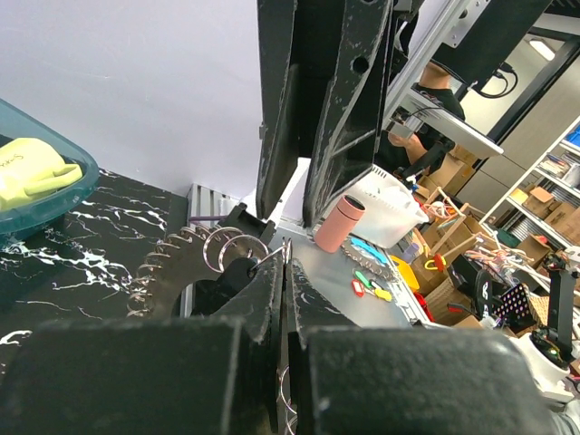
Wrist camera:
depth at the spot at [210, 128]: 28.5 inches
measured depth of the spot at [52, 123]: 25.8 inches
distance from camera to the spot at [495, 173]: 162.0 inches
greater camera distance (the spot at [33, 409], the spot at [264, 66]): The spot at [264, 66]
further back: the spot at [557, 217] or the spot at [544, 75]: The spot at [544, 75]
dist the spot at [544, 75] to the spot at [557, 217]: 68.8 inches
